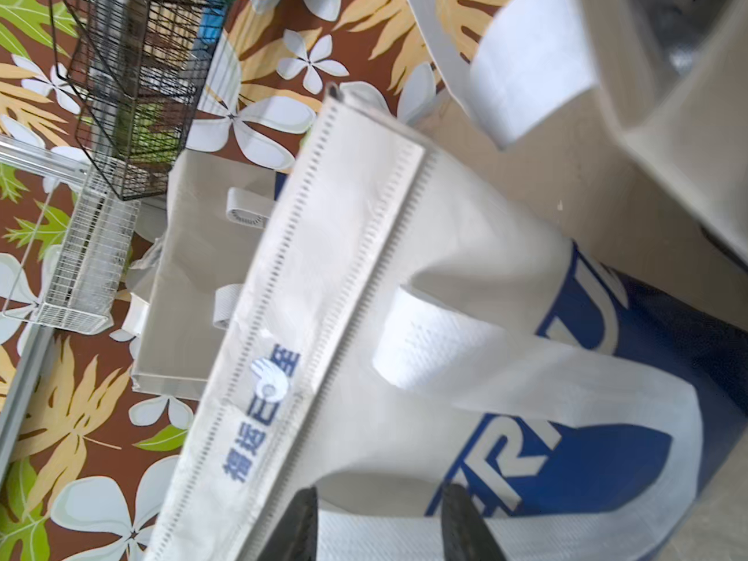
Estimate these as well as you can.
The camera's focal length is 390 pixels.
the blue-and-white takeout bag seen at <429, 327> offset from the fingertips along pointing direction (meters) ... 0.032
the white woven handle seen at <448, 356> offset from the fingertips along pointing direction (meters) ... 0.029
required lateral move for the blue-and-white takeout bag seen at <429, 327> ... right
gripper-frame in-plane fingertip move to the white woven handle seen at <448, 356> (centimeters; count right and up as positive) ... +2.0, +2.2
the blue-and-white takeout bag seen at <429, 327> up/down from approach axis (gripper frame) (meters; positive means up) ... +0.029
